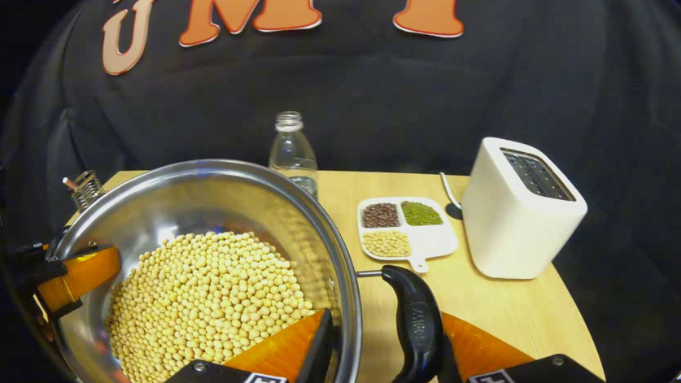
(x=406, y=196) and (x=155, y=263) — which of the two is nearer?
(x=155, y=263)

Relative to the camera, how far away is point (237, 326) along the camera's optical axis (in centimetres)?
15.8

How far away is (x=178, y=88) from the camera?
54.6cm

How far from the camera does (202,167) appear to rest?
219 mm

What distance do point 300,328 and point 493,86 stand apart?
0.684 metres

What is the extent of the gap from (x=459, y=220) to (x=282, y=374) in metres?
0.460

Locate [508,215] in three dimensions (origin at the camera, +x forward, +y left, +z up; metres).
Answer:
(0.275, -0.207, -0.034)

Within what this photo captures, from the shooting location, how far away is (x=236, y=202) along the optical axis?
22.8 centimetres

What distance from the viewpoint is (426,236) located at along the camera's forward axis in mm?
405

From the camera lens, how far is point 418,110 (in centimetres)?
59.2

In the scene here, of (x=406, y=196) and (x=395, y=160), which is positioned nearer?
(x=406, y=196)

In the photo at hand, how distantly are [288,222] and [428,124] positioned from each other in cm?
53.6

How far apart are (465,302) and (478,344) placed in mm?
254

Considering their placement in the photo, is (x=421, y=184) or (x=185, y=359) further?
(x=421, y=184)

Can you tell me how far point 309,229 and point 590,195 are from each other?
2.697 feet

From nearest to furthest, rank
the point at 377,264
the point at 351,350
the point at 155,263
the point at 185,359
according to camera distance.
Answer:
the point at 351,350
the point at 185,359
the point at 155,263
the point at 377,264

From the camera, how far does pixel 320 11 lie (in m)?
0.446

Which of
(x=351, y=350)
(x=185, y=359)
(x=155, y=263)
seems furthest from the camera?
(x=155, y=263)

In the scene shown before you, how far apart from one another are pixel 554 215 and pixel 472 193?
0.628ft

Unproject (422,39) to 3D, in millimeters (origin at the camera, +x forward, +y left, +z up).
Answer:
(475, -171, 395)

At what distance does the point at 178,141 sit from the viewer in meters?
0.647

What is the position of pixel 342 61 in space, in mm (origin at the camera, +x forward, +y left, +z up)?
(527, 4, 336)

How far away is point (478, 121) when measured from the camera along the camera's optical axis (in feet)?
1.926
